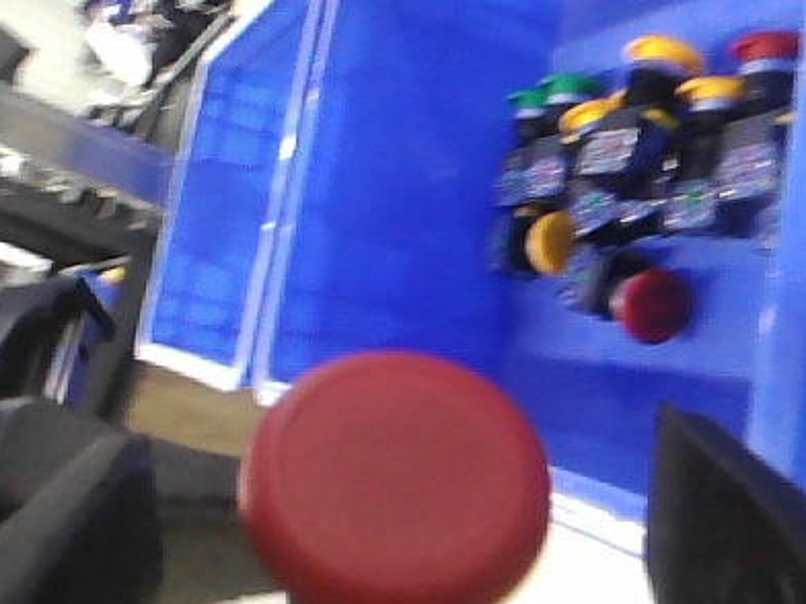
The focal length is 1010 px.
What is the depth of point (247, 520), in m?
0.116
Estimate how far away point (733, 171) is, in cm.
46.4
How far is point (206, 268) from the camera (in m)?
1.063
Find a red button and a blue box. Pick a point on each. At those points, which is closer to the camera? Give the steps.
Red button: at (393, 477), depth ≈ 11.9 cm
Blue box: at (229, 183), depth ≈ 107.8 cm
Depths: 11.9 < 107.8
Closer to the camera: red button
